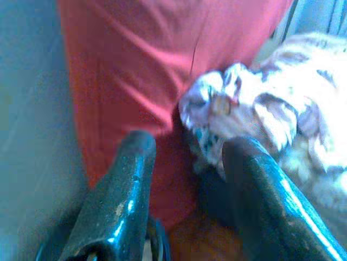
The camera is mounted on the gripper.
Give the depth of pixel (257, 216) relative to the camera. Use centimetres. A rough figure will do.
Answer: The depth is 6cm.
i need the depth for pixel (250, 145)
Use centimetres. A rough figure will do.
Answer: Approximately 8cm.
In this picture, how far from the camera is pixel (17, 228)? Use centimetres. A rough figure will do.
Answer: 52cm.
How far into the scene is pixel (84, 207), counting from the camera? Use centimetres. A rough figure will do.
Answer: That's 6cm.
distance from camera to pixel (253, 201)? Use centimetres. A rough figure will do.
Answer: It's roughly 7cm from the lens.
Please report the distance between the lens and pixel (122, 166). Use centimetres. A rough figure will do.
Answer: Around 7cm.
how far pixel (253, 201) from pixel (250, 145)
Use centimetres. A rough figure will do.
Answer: I'd say 2cm.
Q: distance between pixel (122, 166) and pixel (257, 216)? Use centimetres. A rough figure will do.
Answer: roughly 4cm
